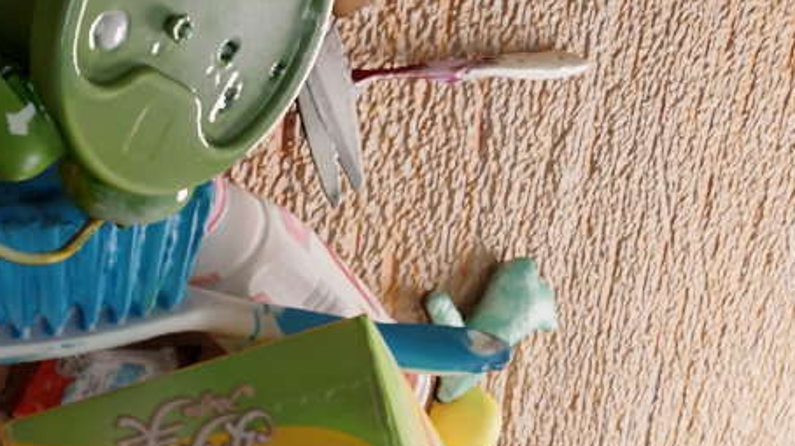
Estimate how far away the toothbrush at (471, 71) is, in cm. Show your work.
Opposite edges: (351, 76), (589, 62)
Real size parallel to the image plane ≈ 11.3 cm
Size in pixels = √((589 - 351)² + (76 - 62)²) = 238 px
Focal length ≈ 1610 px
Distance = focal length · real size / size in pixels = 1610 · 11.3 / 238 = 76.4 cm
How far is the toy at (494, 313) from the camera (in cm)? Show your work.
Opposite edges: (532, 259), (439, 400)
Real size parallel to the image plane ≈ 9.2 cm
Size in pixels = √((532 - 439)² + (400 - 259)²) = 169 px
Distance = focal length · real size / size in pixels = 1610 · 9.2 / 169 = 87.6 cm
